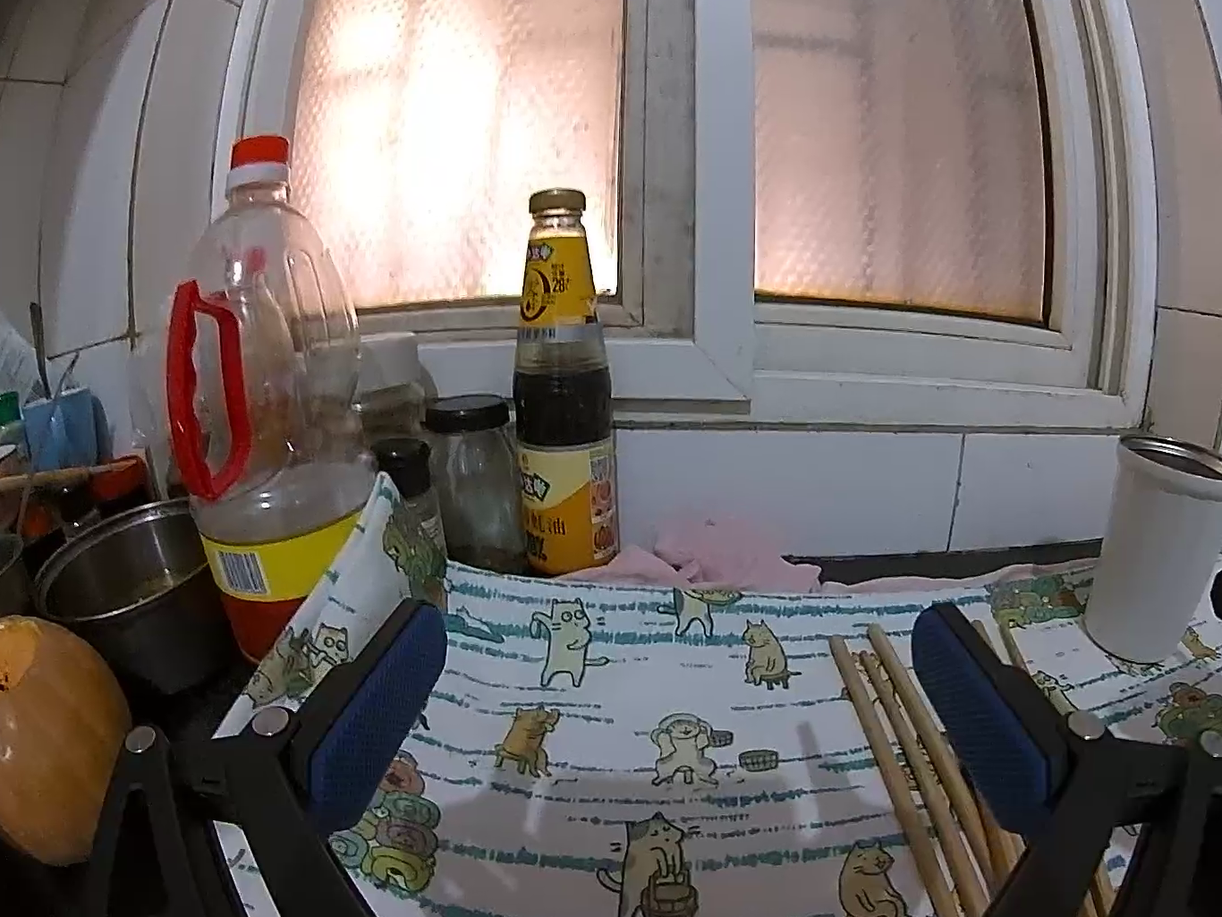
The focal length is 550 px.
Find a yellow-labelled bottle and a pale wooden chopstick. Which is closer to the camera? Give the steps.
Yellow-labelled bottle: pixel (561, 361), depth ~ 28.9 cm
Pale wooden chopstick: pixel (903, 806), depth ~ 16.3 cm
Compare the depths: 16.3 < 28.9
Closer: pale wooden chopstick
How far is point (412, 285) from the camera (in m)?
0.377
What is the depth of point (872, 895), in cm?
12.7
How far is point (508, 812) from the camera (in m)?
0.163
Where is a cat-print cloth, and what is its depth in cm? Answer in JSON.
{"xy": [631, 802], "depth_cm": 17.4}
